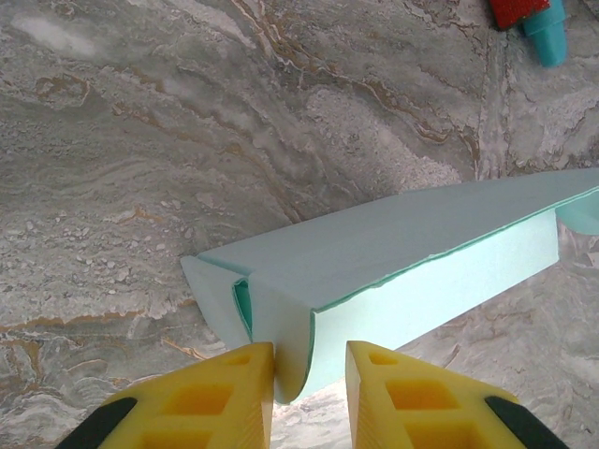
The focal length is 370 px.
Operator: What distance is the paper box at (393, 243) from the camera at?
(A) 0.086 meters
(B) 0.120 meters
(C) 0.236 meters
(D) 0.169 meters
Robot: (B) 0.120 meters
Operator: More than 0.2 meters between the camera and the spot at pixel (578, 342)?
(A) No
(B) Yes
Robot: (B) Yes
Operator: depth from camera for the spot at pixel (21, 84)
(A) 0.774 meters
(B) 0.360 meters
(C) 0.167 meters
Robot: (C) 0.167 meters
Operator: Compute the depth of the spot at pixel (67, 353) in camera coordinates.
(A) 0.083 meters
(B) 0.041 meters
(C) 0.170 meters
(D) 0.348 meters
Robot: (C) 0.170 meters
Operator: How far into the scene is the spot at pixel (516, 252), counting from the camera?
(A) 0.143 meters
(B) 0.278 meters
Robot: (A) 0.143 meters
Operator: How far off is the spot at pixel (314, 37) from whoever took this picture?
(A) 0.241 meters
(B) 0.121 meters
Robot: (A) 0.241 meters
